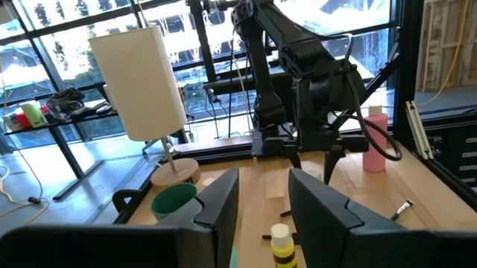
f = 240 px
1. A gripper heading camera-right to come level with the yellow bottle seen at (282, 240) halts here. Which error is this, overshot or stopped short?
Stopped short
2. Suppose someone at the camera is told the dark green cup is leftward of the yellow bottle seen at (282, 240). Were they told the truth?
Yes
3. With respect to the dark green cup, does a leftward slide of the gripper in the camera image move it away from it or toward it?
Toward it
